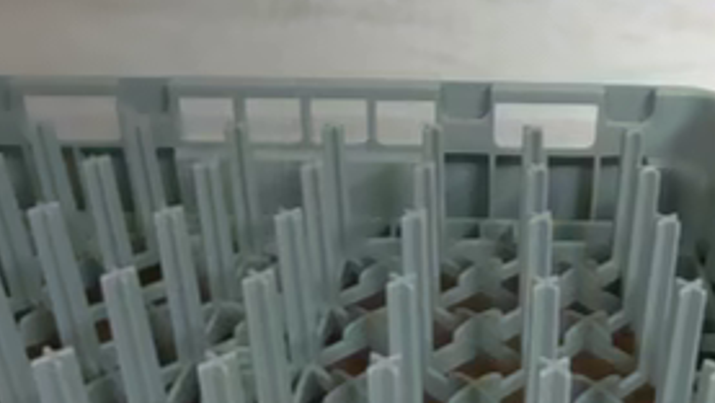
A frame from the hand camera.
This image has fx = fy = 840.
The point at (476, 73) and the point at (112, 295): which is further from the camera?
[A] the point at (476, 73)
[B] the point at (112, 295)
A
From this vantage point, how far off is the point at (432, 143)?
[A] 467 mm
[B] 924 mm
A
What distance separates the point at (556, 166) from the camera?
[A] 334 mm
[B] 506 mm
B
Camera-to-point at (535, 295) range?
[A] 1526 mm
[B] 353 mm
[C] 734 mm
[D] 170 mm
B
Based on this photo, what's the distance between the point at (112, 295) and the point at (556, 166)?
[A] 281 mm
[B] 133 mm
A
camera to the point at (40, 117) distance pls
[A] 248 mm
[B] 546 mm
B
